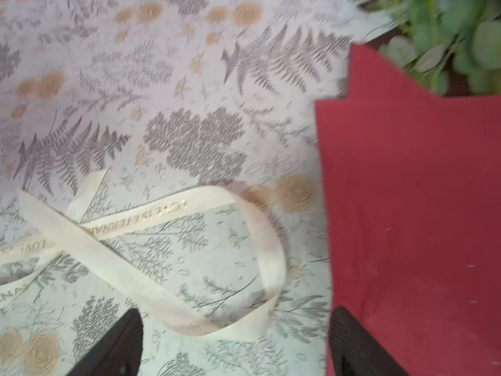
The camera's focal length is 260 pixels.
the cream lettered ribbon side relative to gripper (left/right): left
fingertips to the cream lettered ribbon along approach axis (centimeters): 16.5
